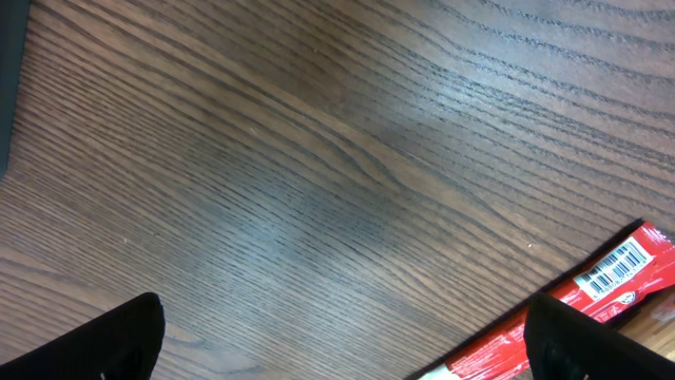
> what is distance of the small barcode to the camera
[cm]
Approximately 16.5 centimetres
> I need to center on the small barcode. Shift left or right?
Right
